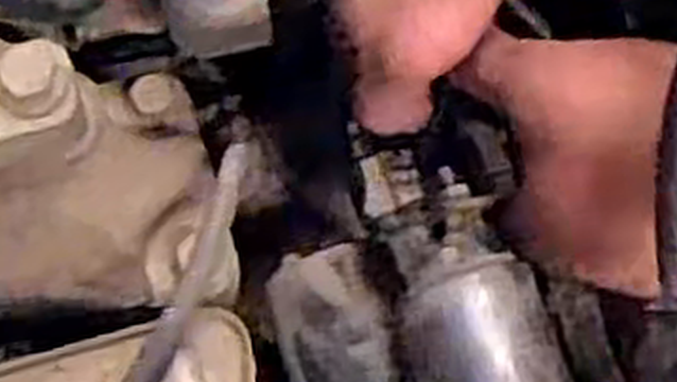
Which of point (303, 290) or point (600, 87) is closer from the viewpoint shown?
point (600, 87)

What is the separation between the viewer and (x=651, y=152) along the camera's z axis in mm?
408

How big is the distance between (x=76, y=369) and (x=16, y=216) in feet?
0.195

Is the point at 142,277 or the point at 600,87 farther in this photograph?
the point at 142,277

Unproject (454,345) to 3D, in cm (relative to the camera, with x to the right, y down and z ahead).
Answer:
(4.0, 5.3, 45.4)

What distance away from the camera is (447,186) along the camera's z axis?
19.02 inches

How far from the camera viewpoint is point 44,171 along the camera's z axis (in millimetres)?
475

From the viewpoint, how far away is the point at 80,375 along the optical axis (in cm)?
46.0

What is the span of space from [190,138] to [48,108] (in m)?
0.065

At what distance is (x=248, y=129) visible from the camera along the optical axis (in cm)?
55.7

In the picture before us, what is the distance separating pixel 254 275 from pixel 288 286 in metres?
0.069

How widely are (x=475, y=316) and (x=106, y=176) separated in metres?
0.144

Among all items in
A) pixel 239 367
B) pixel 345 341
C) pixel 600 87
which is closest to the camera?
pixel 600 87

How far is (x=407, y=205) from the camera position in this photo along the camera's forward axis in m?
0.478

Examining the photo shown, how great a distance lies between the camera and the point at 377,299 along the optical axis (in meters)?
0.502

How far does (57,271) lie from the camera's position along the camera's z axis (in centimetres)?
47.3

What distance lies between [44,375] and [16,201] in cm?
6.3

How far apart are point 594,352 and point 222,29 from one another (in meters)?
0.222

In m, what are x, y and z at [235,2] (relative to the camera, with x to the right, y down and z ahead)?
(-0.034, -0.063, 0.437)

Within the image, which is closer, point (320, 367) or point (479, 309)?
point (479, 309)

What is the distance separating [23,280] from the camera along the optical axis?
46.9 centimetres

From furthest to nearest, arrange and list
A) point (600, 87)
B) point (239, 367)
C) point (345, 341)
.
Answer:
point (345, 341), point (239, 367), point (600, 87)

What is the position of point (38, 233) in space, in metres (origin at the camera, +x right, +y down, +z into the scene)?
(-0.108, 0.015, 0.472)
